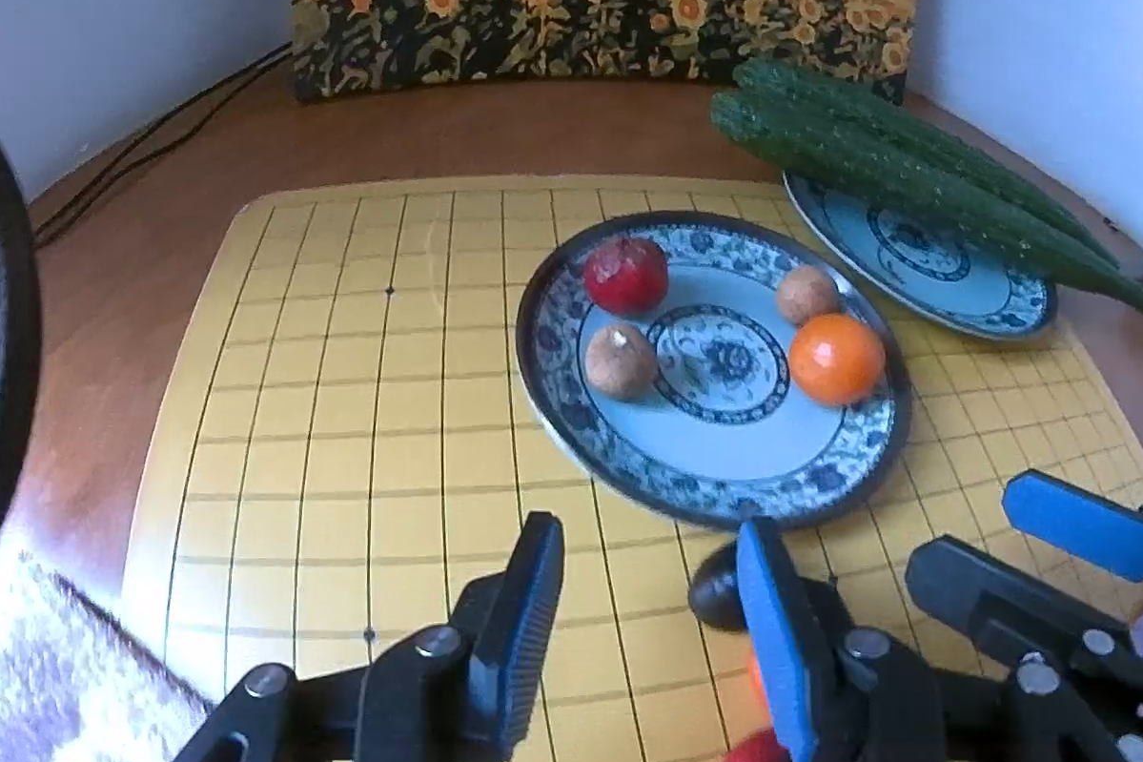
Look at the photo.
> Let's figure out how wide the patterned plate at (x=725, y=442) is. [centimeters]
14.4 centimeters.
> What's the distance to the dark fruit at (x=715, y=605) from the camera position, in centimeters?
14.5 centimeters.
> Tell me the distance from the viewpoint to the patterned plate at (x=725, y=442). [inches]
7.7 inches.
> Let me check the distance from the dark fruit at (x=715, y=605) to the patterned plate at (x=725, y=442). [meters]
0.063 meters.
